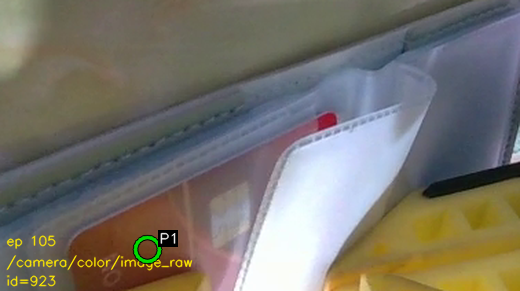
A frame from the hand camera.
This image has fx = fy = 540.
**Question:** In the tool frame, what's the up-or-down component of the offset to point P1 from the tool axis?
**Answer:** 0.010 meters up

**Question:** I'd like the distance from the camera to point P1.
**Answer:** 0.085 meters

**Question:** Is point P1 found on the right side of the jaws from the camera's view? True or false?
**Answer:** false

